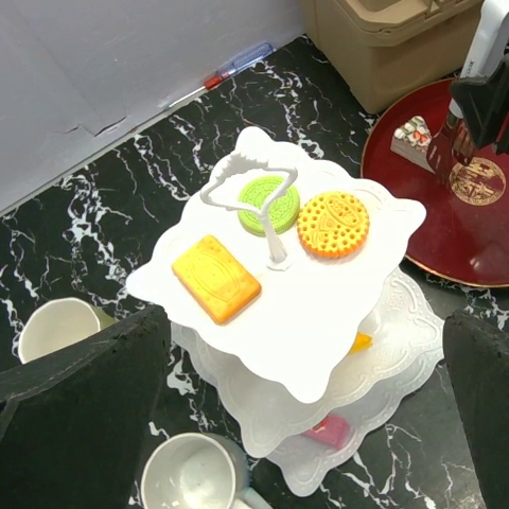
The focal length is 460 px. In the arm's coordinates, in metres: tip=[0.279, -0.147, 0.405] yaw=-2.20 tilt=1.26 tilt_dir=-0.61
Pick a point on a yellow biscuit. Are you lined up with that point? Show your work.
Yellow biscuit: pixel (218, 281)
Spot straight below the gripper: (320, 369)
Error right in the picture ≈ -0.065 m
Error up in the picture ≈ 0.057 m
Picture right, in the arm's axes = (cos(yaw), sin(yaw)) = (cos(-2.20), sin(-2.20)) = (-0.589, -0.808)
Picture up, in the arm's axes = (-sin(yaw), cos(yaw)) = (0.808, -0.589)
Move = error right · picture right + error up · picture up = -0.065 · (-0.589, -0.808) + 0.057 · (0.808, -0.589) = (0.084, 0.019) m
New position = tip + move = (0.279, -0.147) + (0.084, 0.019) = (0.363, -0.128) m
Length of the move = √(0.084² + 0.019²) = 0.086 m
Lined up (within 0.02 m)? 0.086 ≥ 0.02, so no
